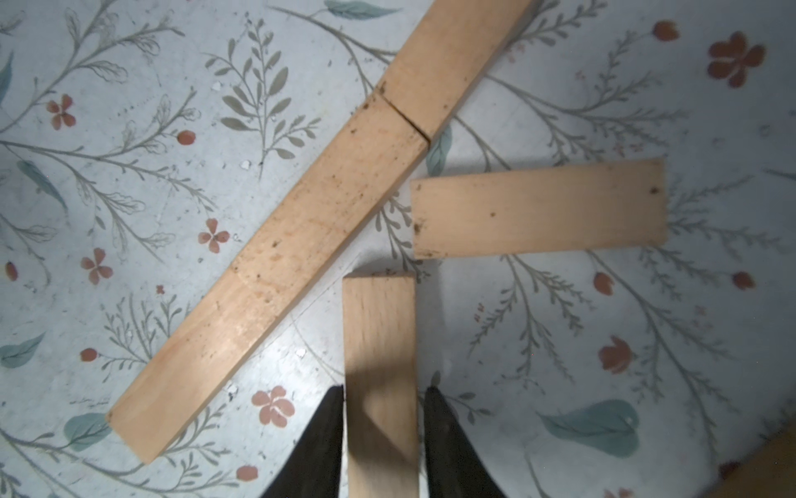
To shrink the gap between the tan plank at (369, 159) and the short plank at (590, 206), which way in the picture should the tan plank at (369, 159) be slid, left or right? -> Right.
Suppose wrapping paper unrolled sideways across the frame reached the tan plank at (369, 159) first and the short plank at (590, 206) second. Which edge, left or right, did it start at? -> Left.
